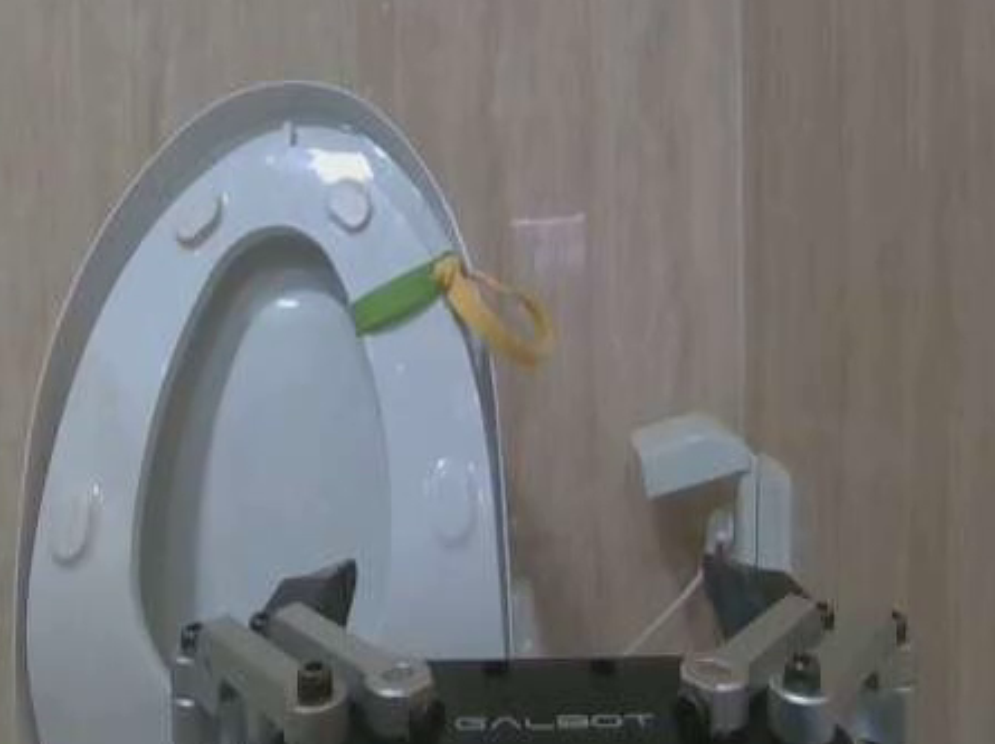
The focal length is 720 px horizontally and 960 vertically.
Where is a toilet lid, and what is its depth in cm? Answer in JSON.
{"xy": [226, 443], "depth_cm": 60.5}
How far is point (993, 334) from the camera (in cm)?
44.0
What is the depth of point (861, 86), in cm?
60.1
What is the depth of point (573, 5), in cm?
87.9
